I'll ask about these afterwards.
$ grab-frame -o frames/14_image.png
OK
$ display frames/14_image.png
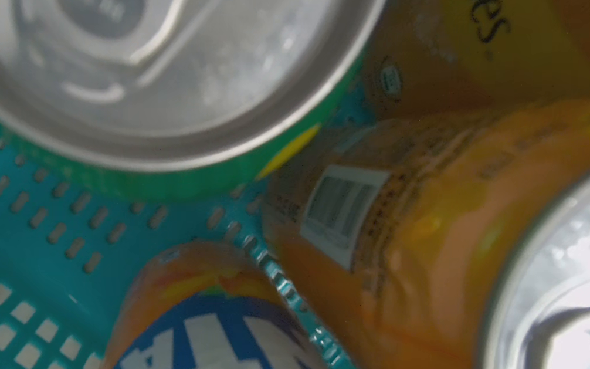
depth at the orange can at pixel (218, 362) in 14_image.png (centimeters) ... 7.0
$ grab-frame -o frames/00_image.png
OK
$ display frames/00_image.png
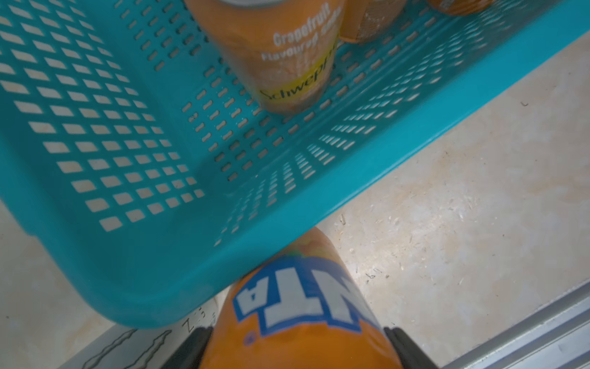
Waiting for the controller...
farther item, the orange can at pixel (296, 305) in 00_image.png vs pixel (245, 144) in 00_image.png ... pixel (245, 144) in 00_image.png
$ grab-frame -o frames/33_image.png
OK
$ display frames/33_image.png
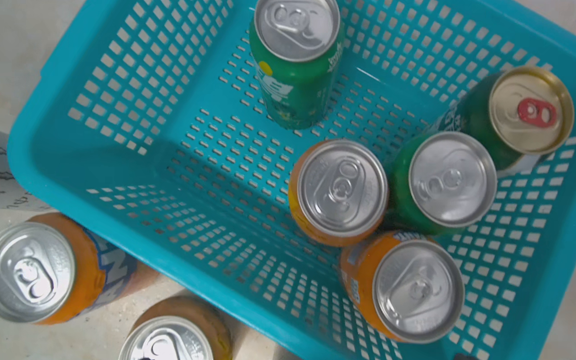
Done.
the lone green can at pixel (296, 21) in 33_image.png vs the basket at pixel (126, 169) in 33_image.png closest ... lone green can
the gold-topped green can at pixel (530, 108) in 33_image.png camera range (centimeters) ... 17.8
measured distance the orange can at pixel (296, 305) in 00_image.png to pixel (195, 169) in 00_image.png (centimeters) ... 14.7
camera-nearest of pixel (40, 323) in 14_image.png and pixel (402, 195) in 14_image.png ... pixel (402, 195) in 14_image.png
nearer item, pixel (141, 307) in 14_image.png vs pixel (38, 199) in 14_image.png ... pixel (141, 307) in 14_image.png
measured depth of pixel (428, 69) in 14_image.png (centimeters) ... 12.6
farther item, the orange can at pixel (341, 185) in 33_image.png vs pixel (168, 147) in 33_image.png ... pixel (168, 147) in 33_image.png
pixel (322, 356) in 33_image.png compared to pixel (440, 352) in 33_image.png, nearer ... pixel (322, 356) in 33_image.png
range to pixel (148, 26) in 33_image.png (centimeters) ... 23.8
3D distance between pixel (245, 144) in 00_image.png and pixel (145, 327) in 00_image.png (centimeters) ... 12.6
